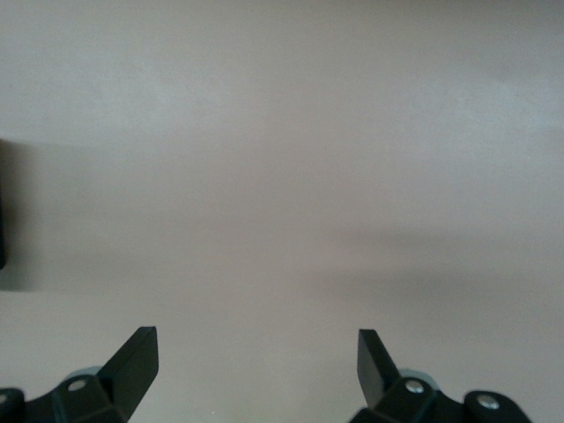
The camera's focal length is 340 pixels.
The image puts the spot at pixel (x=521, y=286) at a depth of 58.8 centimetres.
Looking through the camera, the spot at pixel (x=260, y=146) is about 54.2 centimetres away.
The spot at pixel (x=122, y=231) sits 56.5 centimetres from the camera.
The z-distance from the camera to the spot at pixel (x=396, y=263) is 57.8 centimetres.
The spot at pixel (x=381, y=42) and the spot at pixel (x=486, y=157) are 24.8 centimetres apart.
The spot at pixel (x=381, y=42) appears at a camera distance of 51.5 centimetres.
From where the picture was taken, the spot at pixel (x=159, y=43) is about 51.4 centimetres away.
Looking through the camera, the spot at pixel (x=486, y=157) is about 54.7 centimetres away.
